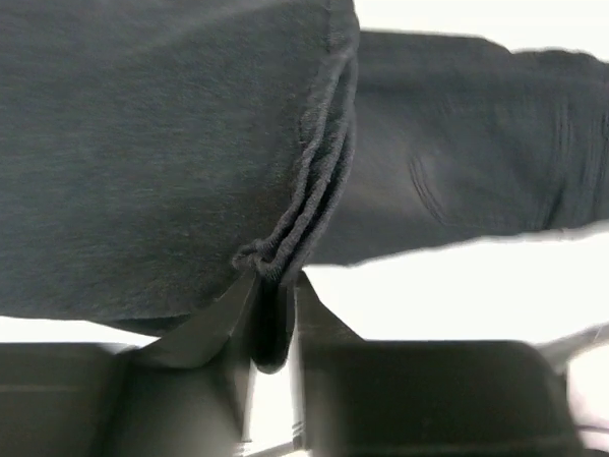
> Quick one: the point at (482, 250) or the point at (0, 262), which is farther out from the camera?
The point at (482, 250)
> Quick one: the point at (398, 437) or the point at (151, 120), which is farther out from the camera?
The point at (151, 120)
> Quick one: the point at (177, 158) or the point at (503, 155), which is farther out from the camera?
The point at (503, 155)
